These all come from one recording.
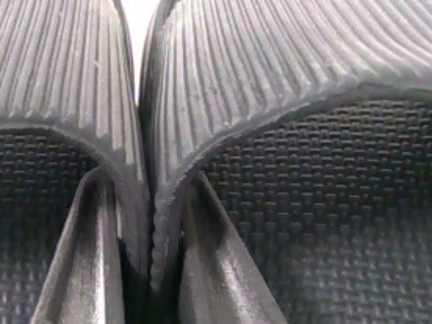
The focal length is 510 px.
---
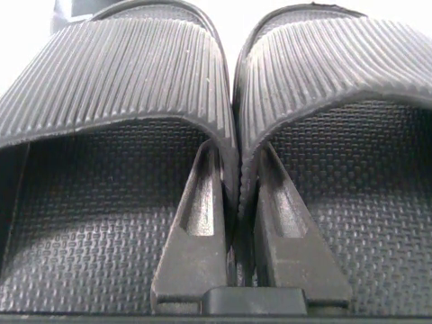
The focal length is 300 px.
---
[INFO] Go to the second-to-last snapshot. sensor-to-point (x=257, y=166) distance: 4.9 inches.
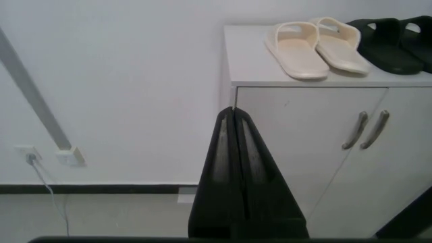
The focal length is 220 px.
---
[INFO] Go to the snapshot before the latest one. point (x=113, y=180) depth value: 4.5 inches.
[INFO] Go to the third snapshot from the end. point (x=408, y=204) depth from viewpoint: 5.2 inches.
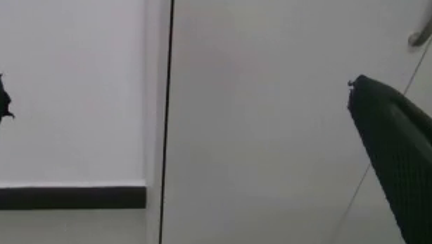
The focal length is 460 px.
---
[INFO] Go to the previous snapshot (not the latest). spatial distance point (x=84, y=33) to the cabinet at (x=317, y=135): 25.9 inches.
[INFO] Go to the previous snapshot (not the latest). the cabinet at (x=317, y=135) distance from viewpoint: 18.0 inches.
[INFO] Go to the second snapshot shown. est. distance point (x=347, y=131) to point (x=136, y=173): 3.4 inches.
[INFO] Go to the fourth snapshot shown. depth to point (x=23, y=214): 39.3 inches.
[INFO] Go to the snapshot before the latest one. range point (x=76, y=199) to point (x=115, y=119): 21.5 inches.
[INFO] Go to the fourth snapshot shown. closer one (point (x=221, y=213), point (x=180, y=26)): Point (x=180, y=26).
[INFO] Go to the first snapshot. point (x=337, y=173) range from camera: 5.1 inches.
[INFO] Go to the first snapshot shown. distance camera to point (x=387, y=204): 5.1 inches.
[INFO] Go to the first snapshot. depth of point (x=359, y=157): 5.2 inches.
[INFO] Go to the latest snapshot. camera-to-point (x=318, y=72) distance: 20.0 inches.
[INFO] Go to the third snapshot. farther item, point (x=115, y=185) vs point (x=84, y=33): Point (x=115, y=185).
